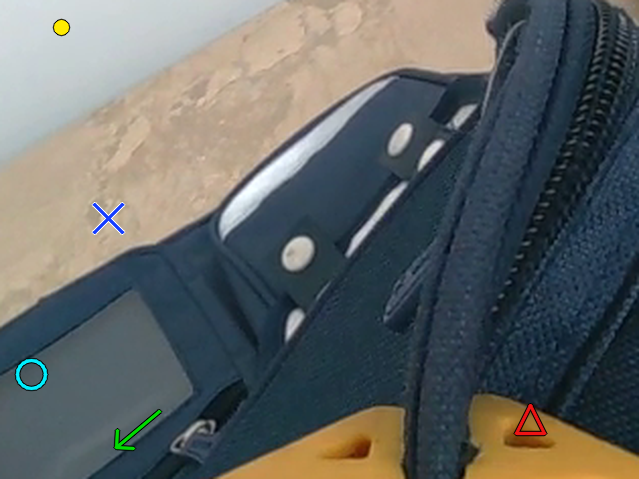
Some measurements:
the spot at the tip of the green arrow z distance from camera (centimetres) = 32.1
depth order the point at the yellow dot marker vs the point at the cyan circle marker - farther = point at the yellow dot marker
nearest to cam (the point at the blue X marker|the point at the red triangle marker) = point at the red triangle marker
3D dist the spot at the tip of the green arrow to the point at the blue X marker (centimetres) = 19.6
